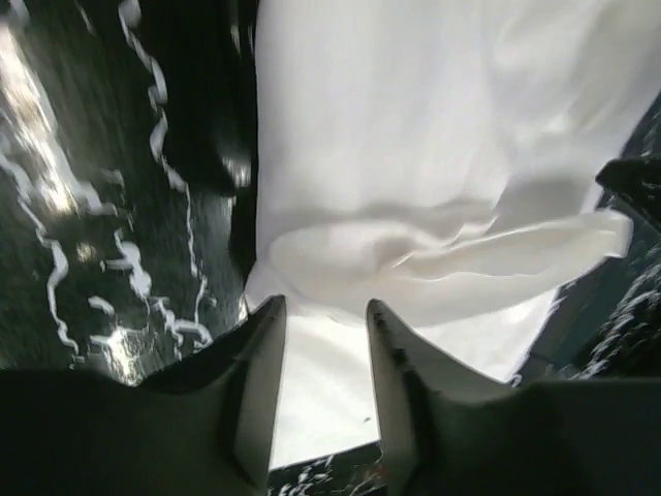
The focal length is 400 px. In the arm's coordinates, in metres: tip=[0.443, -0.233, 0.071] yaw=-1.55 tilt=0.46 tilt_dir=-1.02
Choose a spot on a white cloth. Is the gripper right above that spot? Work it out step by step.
White cloth: at (437, 133)
Where the gripper would land: (290, 242)
Gap right in the picture ≈ 0.070 m
Gap up in the picture ≈ 0.041 m
Picture right, in the arm's axes = (cos(yaw), sin(yaw)) = (cos(-1.55), sin(-1.55)) = (0.021, -1.000)
Picture up, in the arm's axes = (-sin(yaw), cos(yaw)) = (1.000, 0.021)
Move = gap right · picture right + gap up · picture up = 0.070 · (0.021, -1.000) + 0.041 · (1.000, 0.021) = (0.042, -0.069) m
Goal = tip + move = (0.443, -0.233) + (0.042, -0.069) = (0.485, -0.302) m
Length of the move = √(0.042² + (-0.069)²) = 0.081 m
Lined up (within 0.02 m)? 0.081 ≥ 0.02, so no
